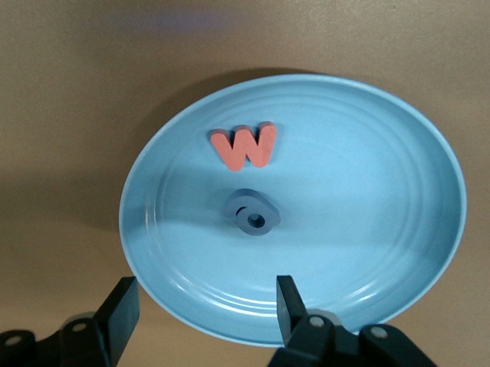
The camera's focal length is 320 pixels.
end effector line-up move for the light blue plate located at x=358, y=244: 9.8 cm to the right, then 0.5 cm up
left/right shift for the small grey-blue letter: 2.7 cm to the right
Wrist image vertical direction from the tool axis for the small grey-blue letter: Up
